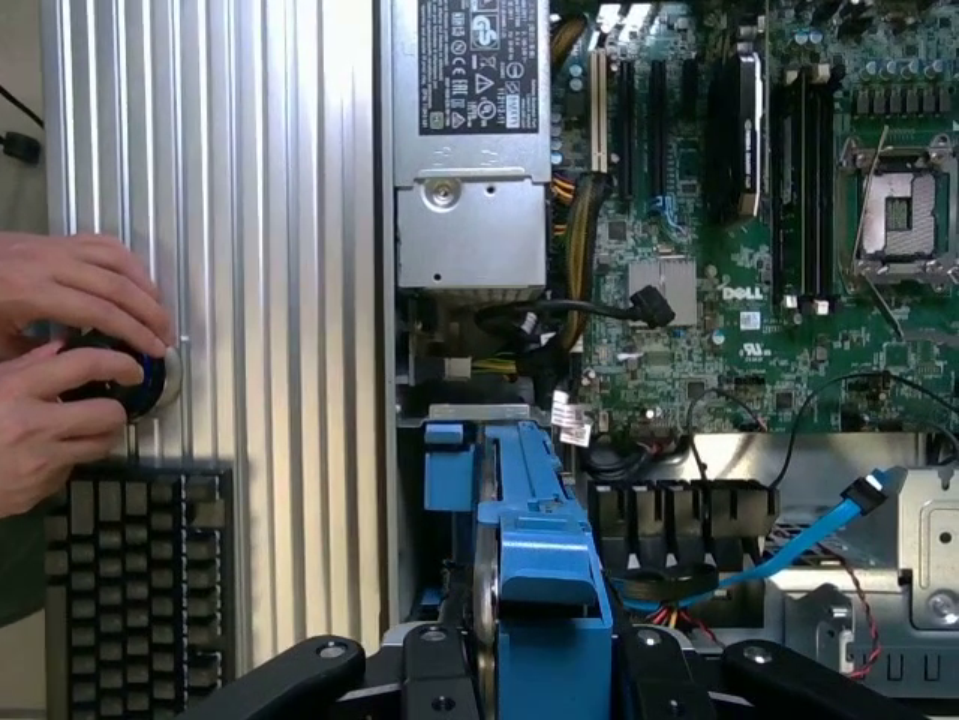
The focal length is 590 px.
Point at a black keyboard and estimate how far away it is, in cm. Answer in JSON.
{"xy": [144, 578], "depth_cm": 39.8}
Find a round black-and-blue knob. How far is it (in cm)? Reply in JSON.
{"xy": [135, 378], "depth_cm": 37.5}
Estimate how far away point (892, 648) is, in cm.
31.2
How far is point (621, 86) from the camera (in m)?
0.385
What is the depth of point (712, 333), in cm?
39.2
